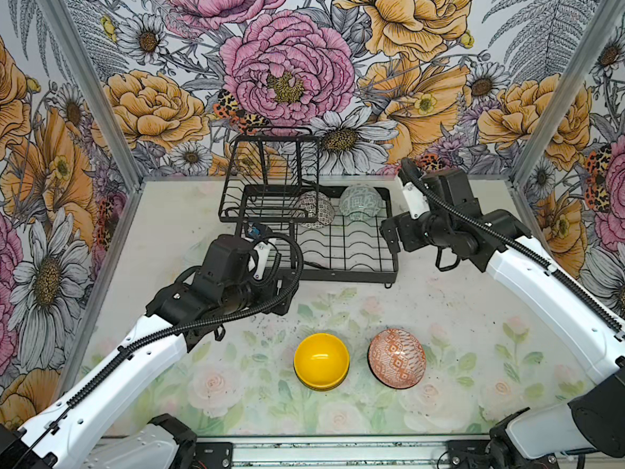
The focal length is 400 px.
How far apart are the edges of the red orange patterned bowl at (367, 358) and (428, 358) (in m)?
0.124
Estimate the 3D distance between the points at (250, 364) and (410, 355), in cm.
34.6
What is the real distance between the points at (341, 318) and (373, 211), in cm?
32.5
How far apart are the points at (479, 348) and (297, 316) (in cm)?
41.6
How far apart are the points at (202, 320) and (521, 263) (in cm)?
41.8
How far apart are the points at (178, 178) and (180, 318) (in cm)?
83.6
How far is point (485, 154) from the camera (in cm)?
122.4
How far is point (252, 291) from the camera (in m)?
0.662
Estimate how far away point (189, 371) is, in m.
0.868
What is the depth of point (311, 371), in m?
0.831
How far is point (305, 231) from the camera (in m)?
1.089
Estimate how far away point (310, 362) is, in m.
0.841
